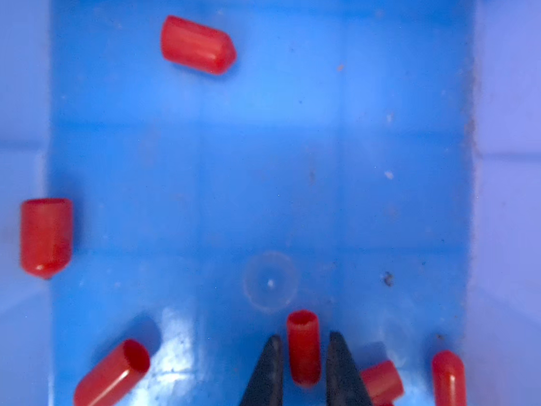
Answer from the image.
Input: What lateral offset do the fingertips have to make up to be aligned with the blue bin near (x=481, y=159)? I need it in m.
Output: Right 0.051 metres.
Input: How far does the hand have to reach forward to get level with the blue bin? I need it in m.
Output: Around 0.027 metres.
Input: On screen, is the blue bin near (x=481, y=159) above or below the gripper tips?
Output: Above.
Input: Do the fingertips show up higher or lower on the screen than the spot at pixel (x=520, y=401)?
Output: Higher.
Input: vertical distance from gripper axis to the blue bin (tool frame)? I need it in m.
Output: Up 0.045 metres.
